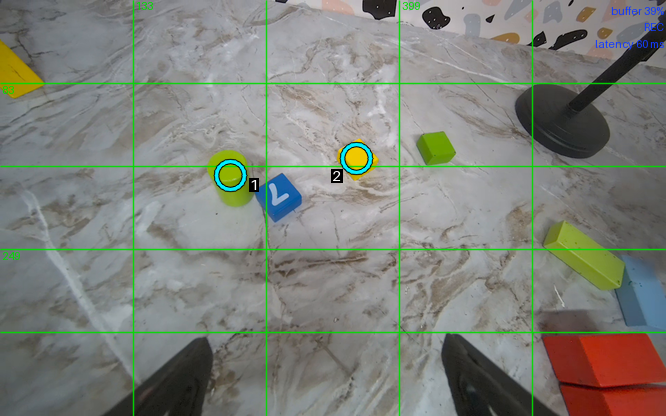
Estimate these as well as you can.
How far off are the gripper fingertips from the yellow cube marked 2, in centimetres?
17.6 centimeters
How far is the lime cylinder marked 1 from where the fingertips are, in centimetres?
14.0 centimeters
